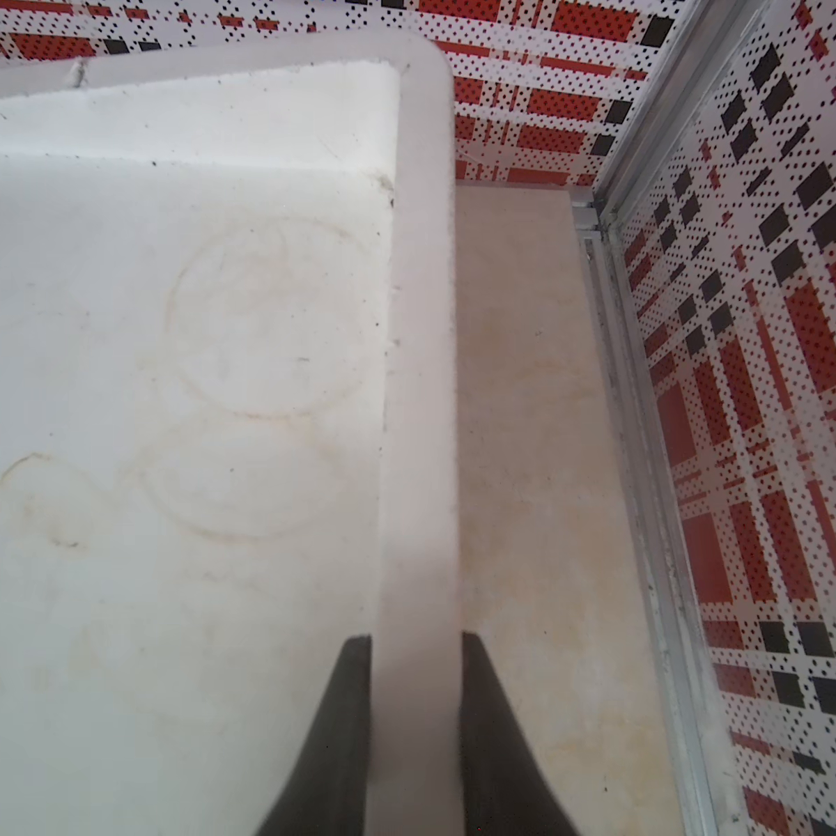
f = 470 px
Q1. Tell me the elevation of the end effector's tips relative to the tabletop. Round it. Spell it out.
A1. twenty-seven centimetres

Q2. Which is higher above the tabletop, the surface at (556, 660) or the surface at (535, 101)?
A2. the surface at (535, 101)

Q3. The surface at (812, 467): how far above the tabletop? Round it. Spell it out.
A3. ten centimetres

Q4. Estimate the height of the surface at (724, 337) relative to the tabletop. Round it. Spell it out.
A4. six centimetres

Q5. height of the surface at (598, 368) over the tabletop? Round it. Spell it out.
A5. zero centimetres

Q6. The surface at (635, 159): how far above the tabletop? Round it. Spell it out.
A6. five centimetres

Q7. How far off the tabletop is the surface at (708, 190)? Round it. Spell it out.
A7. nine centimetres

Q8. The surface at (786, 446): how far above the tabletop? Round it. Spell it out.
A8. nine centimetres

